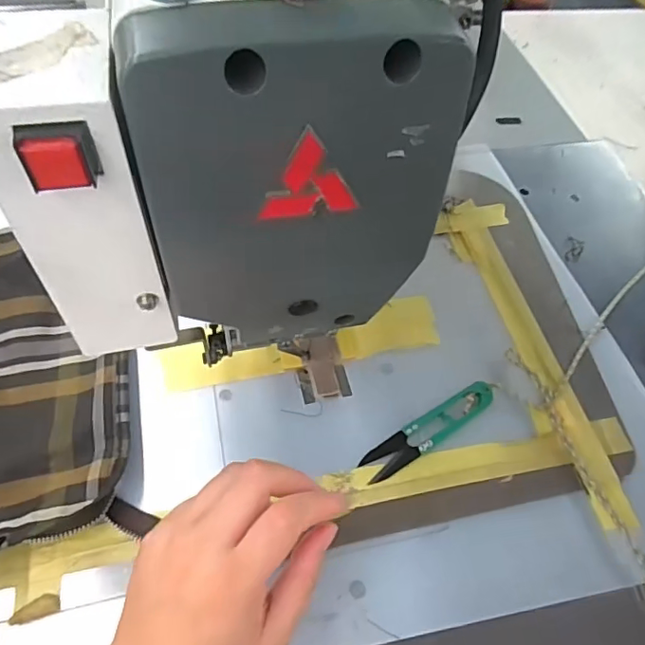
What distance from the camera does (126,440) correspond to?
33.6cm

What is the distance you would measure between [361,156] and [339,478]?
0.728ft

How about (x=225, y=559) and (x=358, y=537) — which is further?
(x=358, y=537)

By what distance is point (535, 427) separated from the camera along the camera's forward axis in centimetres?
36.7

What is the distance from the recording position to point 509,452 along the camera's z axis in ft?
1.168

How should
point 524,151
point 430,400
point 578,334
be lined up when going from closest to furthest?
point 430,400
point 578,334
point 524,151

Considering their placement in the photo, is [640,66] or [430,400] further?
[640,66]

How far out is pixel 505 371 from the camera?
0.386m

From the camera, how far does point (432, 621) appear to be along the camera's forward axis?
0.988 ft

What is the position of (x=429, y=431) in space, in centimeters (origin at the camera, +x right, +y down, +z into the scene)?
(7.1, 7.3, 36.0)

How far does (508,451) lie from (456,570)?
0.278 feet

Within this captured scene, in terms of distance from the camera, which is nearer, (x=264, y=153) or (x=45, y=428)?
(x=264, y=153)

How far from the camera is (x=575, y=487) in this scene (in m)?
0.348

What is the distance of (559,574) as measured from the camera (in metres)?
0.317

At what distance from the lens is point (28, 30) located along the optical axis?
16.8 centimetres

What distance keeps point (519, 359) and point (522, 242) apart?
0.127 m

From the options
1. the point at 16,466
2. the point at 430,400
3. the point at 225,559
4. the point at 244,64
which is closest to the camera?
the point at 244,64

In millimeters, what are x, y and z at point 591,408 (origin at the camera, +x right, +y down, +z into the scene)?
(190, 61, 381)

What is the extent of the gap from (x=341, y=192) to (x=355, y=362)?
0.211 m

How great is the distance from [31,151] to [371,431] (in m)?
0.267

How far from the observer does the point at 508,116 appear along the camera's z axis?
0.577 metres

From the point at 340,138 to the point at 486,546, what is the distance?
0.860 feet

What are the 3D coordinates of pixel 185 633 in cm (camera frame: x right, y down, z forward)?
(-5.7, 12.8, 22.2)
